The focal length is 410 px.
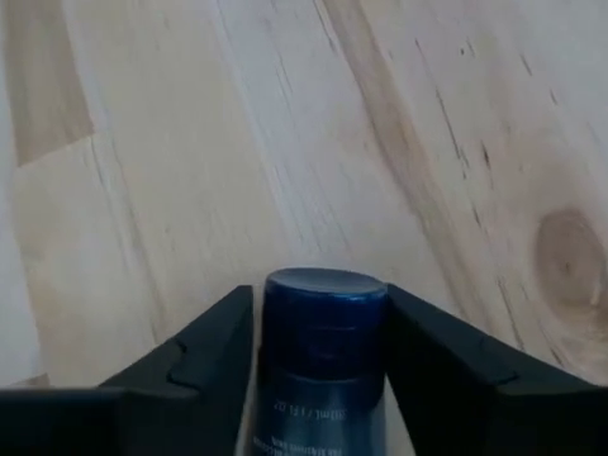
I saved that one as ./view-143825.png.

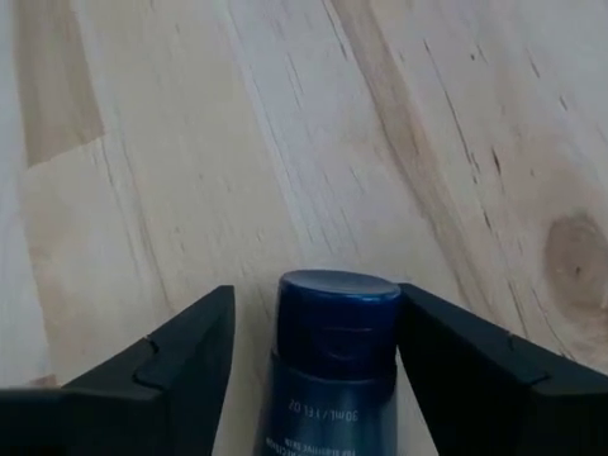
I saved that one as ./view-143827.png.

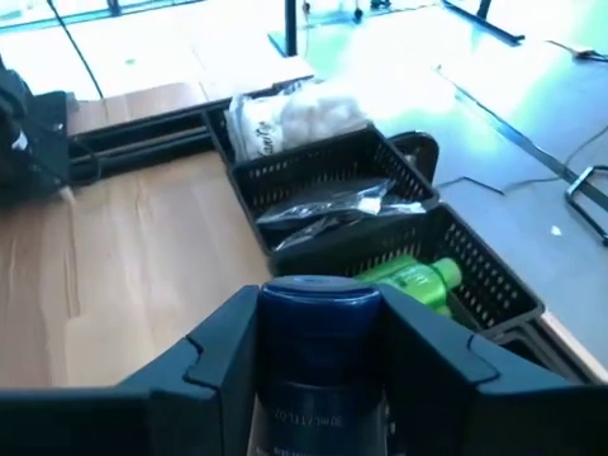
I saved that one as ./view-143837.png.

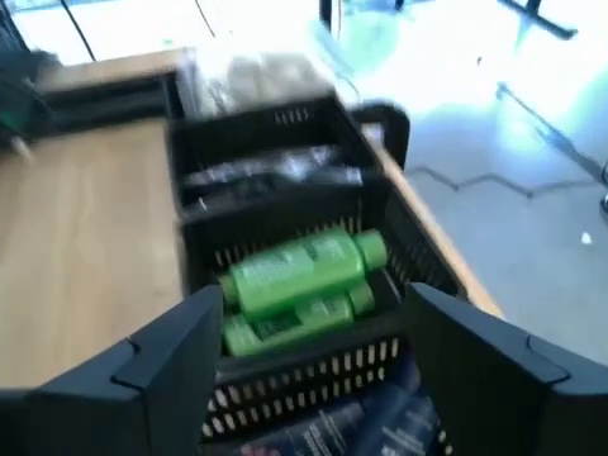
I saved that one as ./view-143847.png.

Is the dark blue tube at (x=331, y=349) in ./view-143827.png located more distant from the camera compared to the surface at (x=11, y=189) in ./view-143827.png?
no

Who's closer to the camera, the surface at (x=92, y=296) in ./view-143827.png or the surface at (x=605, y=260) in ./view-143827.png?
surface at (x=605, y=260) in ./view-143827.png

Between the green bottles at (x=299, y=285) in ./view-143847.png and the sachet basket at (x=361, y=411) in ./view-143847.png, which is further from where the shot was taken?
green bottles

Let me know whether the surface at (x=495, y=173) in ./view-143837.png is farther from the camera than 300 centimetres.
no

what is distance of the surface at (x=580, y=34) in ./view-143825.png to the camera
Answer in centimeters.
11.2

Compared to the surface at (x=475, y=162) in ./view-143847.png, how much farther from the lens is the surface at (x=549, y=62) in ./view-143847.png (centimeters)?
51.7

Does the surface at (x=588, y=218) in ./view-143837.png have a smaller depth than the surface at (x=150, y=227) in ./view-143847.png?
no

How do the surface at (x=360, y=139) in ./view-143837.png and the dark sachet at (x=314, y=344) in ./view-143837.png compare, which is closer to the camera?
dark sachet at (x=314, y=344) in ./view-143837.png

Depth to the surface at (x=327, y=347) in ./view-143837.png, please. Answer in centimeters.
8.8

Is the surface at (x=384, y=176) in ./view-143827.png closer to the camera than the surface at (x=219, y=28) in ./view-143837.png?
yes

